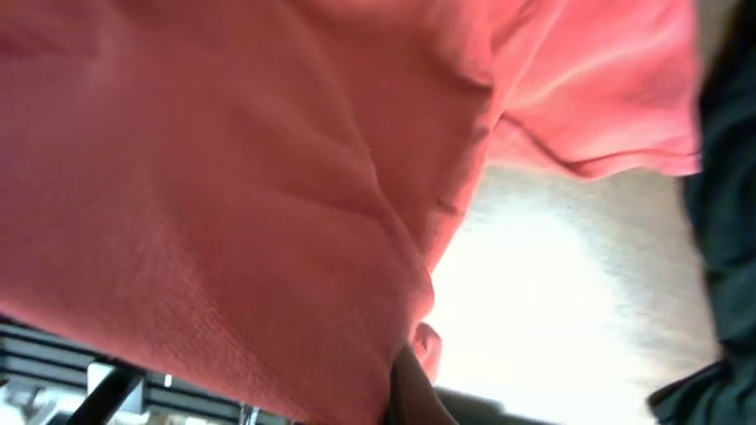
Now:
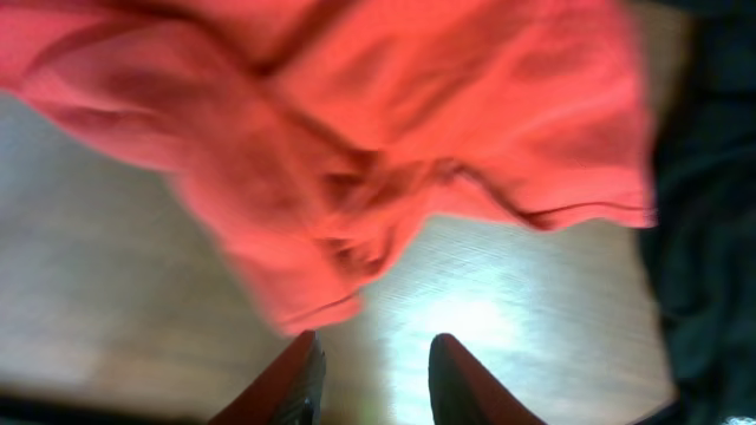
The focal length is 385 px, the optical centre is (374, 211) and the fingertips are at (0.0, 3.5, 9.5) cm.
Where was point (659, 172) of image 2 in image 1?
[706, 118]
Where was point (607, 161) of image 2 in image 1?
[654, 105]
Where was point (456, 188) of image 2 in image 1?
[501, 134]
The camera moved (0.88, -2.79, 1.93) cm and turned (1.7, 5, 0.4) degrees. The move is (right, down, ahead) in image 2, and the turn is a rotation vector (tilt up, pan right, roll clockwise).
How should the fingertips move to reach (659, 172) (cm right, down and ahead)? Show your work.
In image 1: (706, 118)
Lens distortion: small
Without the rotation = (706, 118) rotated by (-1.7, -5, -0.4) degrees = (649, 134)
Disparity in y = 134 − 172 = -38 px
Pixels from centre = 134 − 211 = -77 px
Depth = (focal length × move down − pixels from centre × move ahead) ÷ disparity = (385 × (-2.79) − (-77) × 1.93) ÷ (-38) = (-1074.15 − (-148.61)) ÷ (-38) = -925.54 ÷ (-38) = 24.4 cm
Right of the camera ≈ 18.4 cm
Down from the camera ≈ -2.5 cm
From the fingertips = (right, down, depth) − fingertips = (18.4, -2.5, 24.4) − (0.0, 3.5, 9.5) = (18.4, -6.0, 14.9) cm
Is that point where the fingertips would close? no
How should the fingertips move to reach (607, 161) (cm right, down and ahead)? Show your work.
In image 1: (654, 105)
Lens distortion: small
Without the rotation = (654, 105) rotated by (-1.7, -5, -0.4) degrees = (603, 121)
Disparity in y = 121 − 161 = -40 px
Pixels from centre = 121 − 211 = -90 px
Depth = (focal length × move down − pixels from centre × move ahead) ÷ disparity = (385 × (-2.79) − (-90) × 1.93) ÷ (-40) = (-1074.15 − (-173.7)) ÷ (-40) = -900.45 ÷ (-40) = 22.5 cm
Right of the camera ≈ 13.8 cm
Down from the camera ≈ -3.0 cm
From the fingertips = (right, down, depth) − fingertips = (13.8, -3.0, 22.5) − (0.0, 3.5, 9.5) = (13.8, -6.5, 13.0) cm
Is that point where the fingertips would close? no
